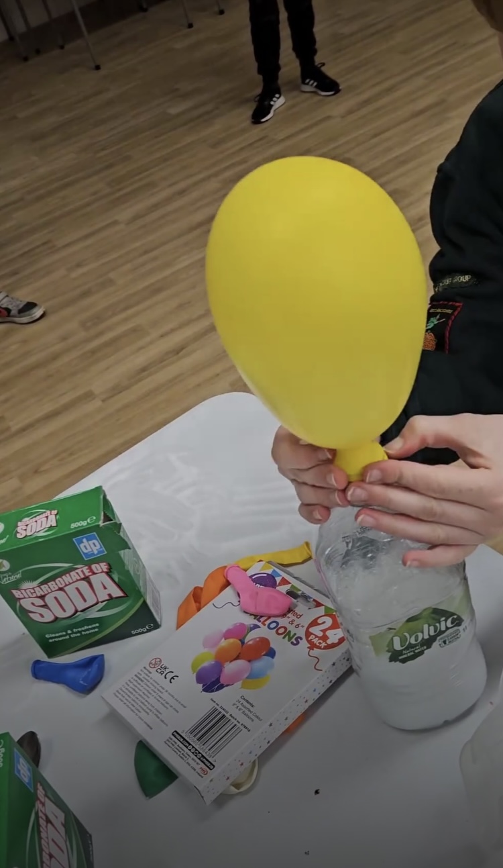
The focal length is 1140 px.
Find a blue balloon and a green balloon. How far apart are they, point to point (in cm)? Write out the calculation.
Blue balloon: pixel (72, 672), depth ~ 92.4 cm
Green balloon: pixel (151, 772), depth ~ 84.4 cm
Gap across the image ~ 9.1 cm
Depth gap = 92.4 - 84.4 = 8.0 cm
Total distance = sqrt(gap across the image**2 + depth gap**2) = sqrt(9.1**2 + 8.0**2) = 12.1 cm
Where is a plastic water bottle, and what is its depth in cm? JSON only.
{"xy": [402, 624], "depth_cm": 76.3}
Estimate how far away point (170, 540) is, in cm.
103.6
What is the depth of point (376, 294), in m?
0.61
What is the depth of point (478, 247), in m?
1.02
